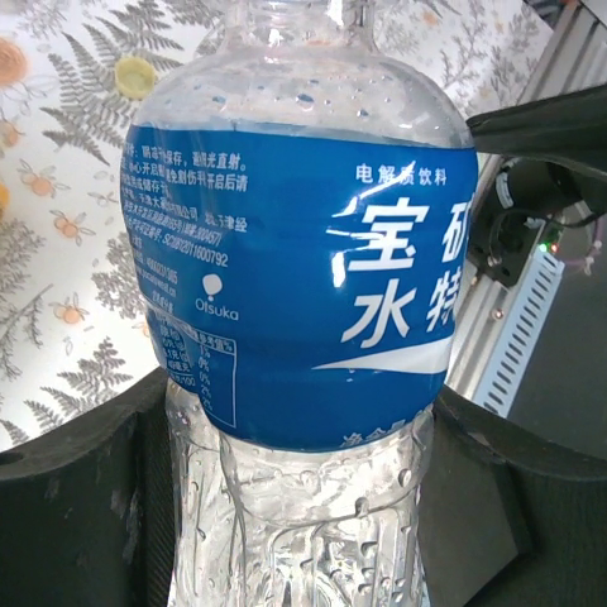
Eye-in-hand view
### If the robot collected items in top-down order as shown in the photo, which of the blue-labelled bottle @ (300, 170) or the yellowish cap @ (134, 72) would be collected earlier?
The yellowish cap

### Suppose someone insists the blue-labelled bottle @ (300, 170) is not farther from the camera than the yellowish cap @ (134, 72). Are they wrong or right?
Right

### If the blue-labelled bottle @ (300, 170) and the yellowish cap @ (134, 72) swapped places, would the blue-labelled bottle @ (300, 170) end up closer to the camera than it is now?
No

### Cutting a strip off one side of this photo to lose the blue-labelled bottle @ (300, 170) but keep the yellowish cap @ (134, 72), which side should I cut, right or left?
Right

